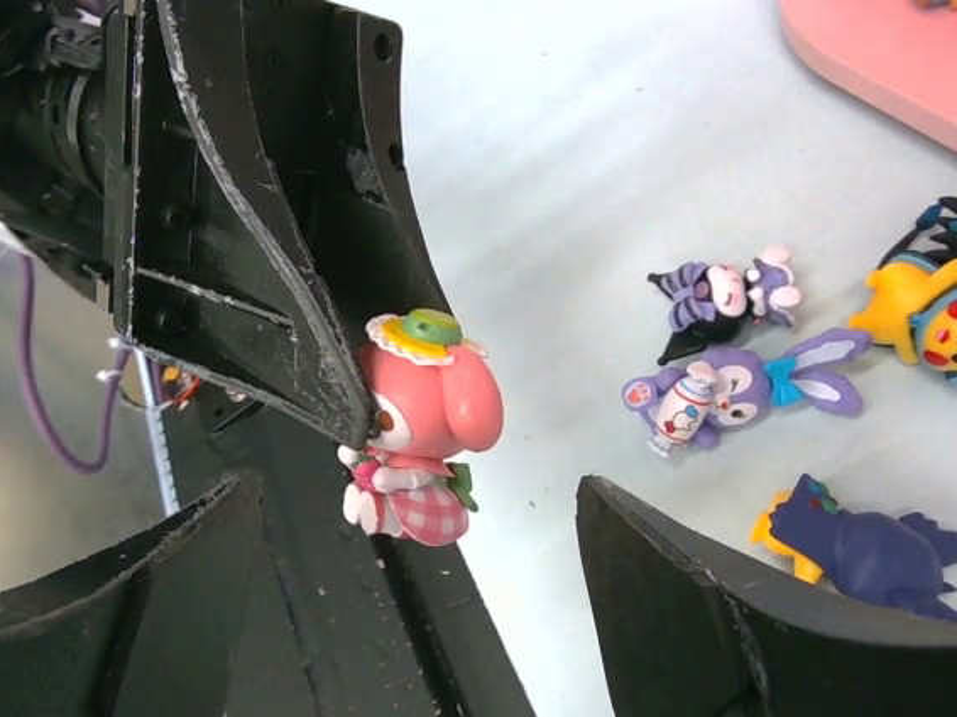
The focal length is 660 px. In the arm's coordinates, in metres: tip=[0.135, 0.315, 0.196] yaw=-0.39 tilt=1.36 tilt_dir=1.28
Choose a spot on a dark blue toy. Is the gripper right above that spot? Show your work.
Dark blue toy: at (880, 558)
Going straight down, the gripper lands at: (471, 519)
Gap right in the picture ≈ 0.105 m
Gap up in the picture ≈ 0.002 m
Picture right, in the arm's axes = (cos(yaw), sin(yaw)) = (cos(-0.39), sin(-0.39)) = (0.925, -0.380)
Picture up, in the arm's axes = (-sin(yaw), cos(yaw)) = (0.380, 0.925)
Move = gap right × picture right + gap up × picture up = 0.105 × (0.925, -0.380) + 0.002 × (0.380, 0.925) = (0.098, -0.038) m
Goal = tip + move = (0.135, 0.315) + (0.098, -0.038) = (0.233, 0.277) m
Distance to move = √(0.098² + (-0.038)²) = 0.105 m
Lined up (within 0.02 m)? 0.105 ≥ 0.02, so no
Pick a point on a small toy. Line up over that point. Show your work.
Small toy: at (433, 384)
Going straight down, the gripper lands at: (471, 519)
Gap right in the picture ≈ 0.003 m
Gap up in the picture ≈ 0.027 m
Picture right, in the arm's axes = (cos(yaw), sin(yaw)) = (cos(-0.39), sin(-0.39)) = (0.925, -0.380)
Picture up, in the arm's axes = (-sin(yaw), cos(yaw)) = (0.380, 0.925)
Move = gap right × picture right + gap up × picture up = 0.003 × (0.925, -0.380) + 0.027 × (0.380, 0.925) = (0.013, 0.024) m
Goal = tip + move = (0.135, 0.315) + (0.013, 0.024) = (0.148, 0.339) m
Distance to move = √(0.013² + 0.024²) = 0.027 m
Lined up before moving (within 0.02 m)? 0.027 ≥ 0.02, so no
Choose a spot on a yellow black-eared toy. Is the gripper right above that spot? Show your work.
Yellow black-eared toy: at (910, 317)
Going straight down, the gripper lands at: (471, 519)
Gap right in the picture ≈ 0.138 m
Gap up in the picture ≈ 0.090 m
Picture right, in the arm's axes = (cos(yaw), sin(yaw)) = (cos(-0.39), sin(-0.39)) = (0.925, -0.380)
Picture up, in the arm's axes = (-sin(yaw), cos(yaw)) = (0.380, 0.925)
Move = gap right × picture right + gap up × picture up = 0.138 × (0.925, -0.380) + 0.090 × (0.380, 0.925) = (0.162, 0.031) m
Goal = tip + move = (0.135, 0.315) + (0.162, 0.031) = (0.297, 0.346) m
Distance to move = √(0.162² + 0.031²) = 0.165 m
Lined up (within 0.02 m)? 0.165 ≥ 0.02, so no
